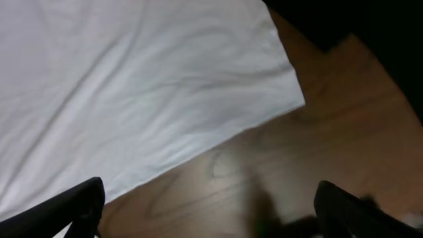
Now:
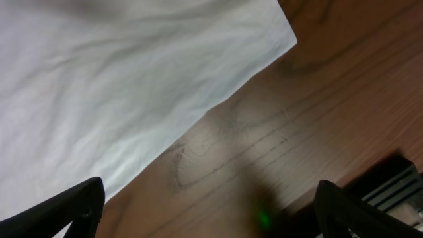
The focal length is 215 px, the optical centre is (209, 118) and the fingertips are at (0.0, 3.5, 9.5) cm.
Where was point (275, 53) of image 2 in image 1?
[290, 106]
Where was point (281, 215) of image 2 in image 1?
[275, 223]
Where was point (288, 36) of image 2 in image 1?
[299, 98]
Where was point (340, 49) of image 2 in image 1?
[331, 113]
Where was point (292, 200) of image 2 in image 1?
[285, 213]
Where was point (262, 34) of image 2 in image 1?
[284, 94]
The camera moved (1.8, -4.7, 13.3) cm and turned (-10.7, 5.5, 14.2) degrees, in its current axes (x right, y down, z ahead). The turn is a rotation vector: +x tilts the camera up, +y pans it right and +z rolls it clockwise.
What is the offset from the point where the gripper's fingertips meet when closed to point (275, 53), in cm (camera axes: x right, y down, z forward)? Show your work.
In image 1: (290, 106)
Lens distortion: small, but the parallax is too slight for a reliable depth
Estimated depth ≈ 19.7 cm
Right of the camera = (x - centre x) · depth / focal length = (275 - 209) · 19.7 / 215 = 6.0 cm
Down from the camera = (y - centre y) · depth / focal length = (53 - 118) · 19.7 / 215 = -6.0 cm
From the fingertips = (right, down, depth) - fingertips = (6.0, -6.0, 19.7) - (0.0, 3.5, 9.5) = (6.0, -9.5, 10.2) cm
Would closing now pinch that exact spot? no
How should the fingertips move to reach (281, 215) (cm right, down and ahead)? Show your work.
In image 1: (275, 223)
Lens distortion: small
With the camera's turn undone = (275, 223) rotated by (10.7, -5.5, -14.2) degrees = (267, 160)
Disparity in y = 160 - 215 = -55 px
Pixels from centre = 160 - 118 = 42 px
Depth = (focal length · move down - pixels from centre · move ahead) / disparity = (215 · (-4.7) - 42 · 13.3) / (-55) = (-1010.5 - 558.6) / (-55) = -1569.1 / (-55) = 28.5 cm
Right of the camera ≈ 9.6 cm
Down from the camera ≈ 13.1 cm
From the fingertips = (right, down, depth) - fingertips = (9.6, 13.1, 28.5) - (0.0, 3.5, 9.5) = (9.6, 9.6, 19.0) cm
Would closing now pinch that exact spot? no
